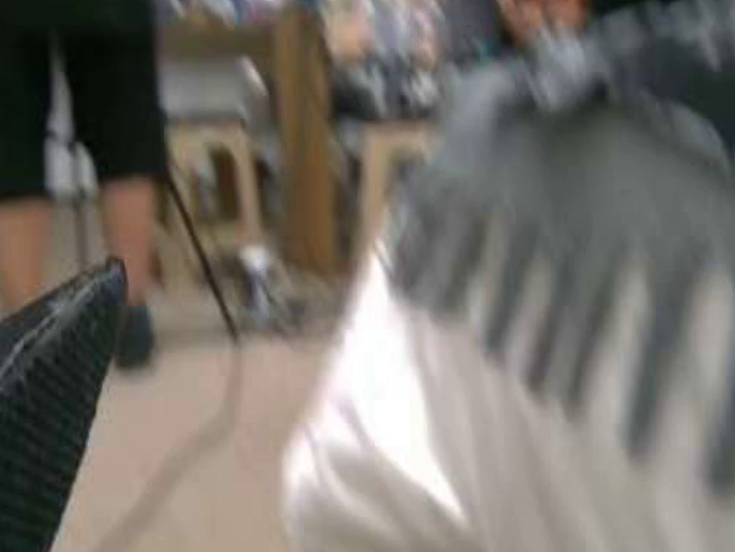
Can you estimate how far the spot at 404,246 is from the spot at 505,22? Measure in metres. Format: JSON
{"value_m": 1.67}
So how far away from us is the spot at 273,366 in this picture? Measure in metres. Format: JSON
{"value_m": 1.70}
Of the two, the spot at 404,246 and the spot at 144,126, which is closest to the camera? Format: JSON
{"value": "spot at 404,246"}
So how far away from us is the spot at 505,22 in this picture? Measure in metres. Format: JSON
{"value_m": 2.16}
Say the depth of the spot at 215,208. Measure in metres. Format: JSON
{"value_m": 2.57}
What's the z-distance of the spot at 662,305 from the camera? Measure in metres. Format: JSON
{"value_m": 0.37}
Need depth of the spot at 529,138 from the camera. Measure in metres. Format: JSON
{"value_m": 0.51}
